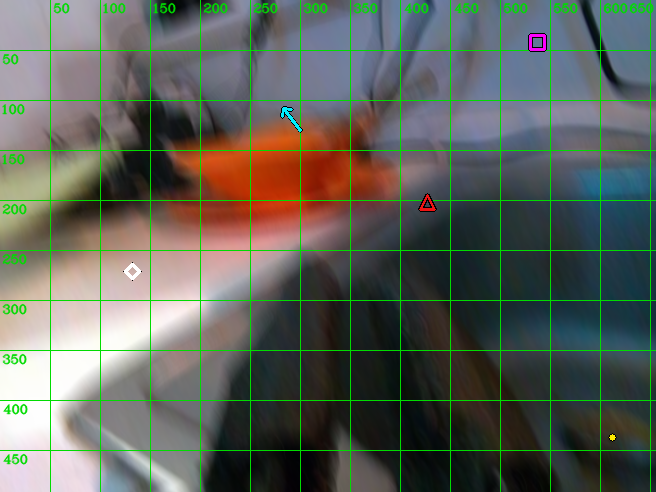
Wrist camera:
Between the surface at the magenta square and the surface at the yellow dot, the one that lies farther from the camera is the surface at the magenta square.
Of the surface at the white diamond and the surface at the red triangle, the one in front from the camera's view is the surface at the white diamond.
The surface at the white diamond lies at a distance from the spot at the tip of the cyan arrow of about 411 mm.
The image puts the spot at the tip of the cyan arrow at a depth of 644 mm.
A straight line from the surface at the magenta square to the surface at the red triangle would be 218 mm long.
